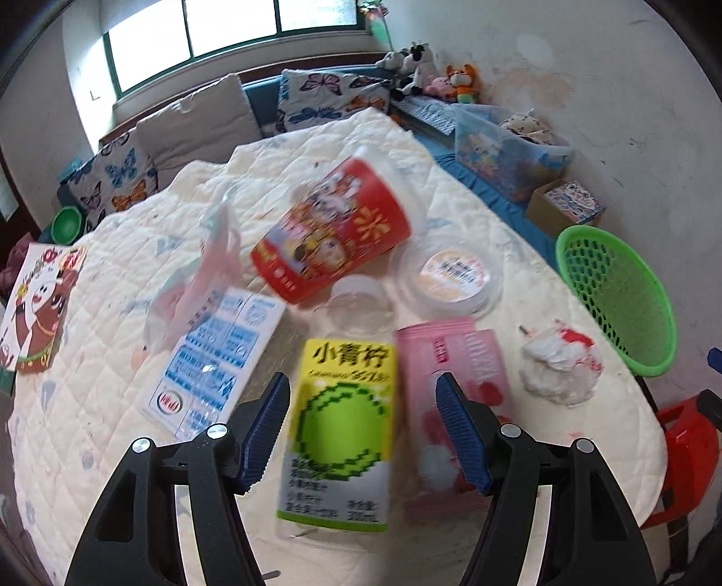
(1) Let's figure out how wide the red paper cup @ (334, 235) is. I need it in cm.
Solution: 6 cm wide.
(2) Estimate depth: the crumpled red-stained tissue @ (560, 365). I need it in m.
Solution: Depth: 0.14 m.
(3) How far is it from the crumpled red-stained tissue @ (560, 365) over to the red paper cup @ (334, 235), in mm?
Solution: The distance is about 167 mm.
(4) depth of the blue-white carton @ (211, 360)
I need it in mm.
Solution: About 146 mm.
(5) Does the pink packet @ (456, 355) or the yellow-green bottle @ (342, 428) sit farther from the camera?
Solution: The more distant is the pink packet.
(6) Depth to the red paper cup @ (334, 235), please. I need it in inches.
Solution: Close to 7 in.
